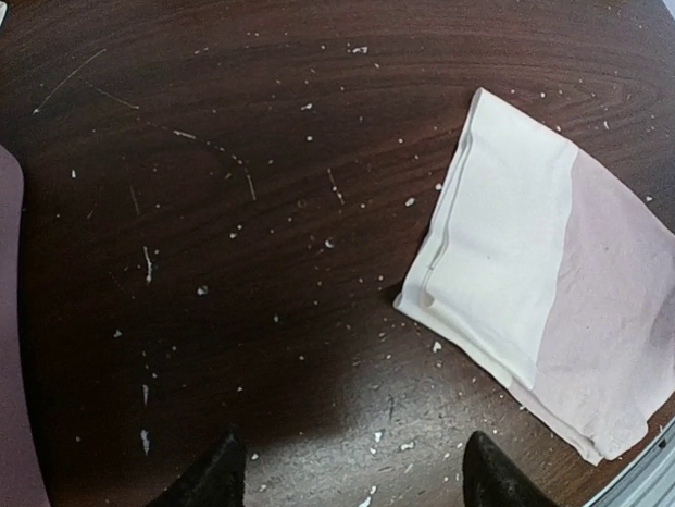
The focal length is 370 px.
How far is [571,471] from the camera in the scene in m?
0.167

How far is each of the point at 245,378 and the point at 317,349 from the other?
0.034m

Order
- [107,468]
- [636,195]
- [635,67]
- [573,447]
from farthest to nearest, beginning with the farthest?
1. [635,67]
2. [636,195]
3. [573,447]
4. [107,468]

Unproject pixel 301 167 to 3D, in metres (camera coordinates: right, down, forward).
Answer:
(-0.017, -0.040, 0.166)

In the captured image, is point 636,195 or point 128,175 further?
point 636,195

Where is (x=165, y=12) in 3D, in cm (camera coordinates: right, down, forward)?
(-10.2, -14.2, 16.7)

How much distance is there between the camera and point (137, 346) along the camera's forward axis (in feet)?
0.461

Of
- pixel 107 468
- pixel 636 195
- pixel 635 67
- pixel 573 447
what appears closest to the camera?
pixel 107 468

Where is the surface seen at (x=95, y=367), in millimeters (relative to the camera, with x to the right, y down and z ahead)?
(-110, 50, 135)

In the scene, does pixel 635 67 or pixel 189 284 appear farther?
pixel 635 67

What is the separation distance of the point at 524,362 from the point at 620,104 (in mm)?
235

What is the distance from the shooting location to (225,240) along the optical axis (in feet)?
0.508

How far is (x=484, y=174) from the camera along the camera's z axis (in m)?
0.184

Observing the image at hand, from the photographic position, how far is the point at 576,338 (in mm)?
180

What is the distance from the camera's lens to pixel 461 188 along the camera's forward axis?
0.180 meters

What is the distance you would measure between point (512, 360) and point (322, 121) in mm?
156

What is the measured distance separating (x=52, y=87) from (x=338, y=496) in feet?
0.859

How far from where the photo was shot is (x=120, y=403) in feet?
0.441

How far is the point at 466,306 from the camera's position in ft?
0.557

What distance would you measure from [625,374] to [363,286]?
19.6cm

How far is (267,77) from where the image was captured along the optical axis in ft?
0.561

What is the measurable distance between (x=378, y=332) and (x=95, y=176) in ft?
0.506
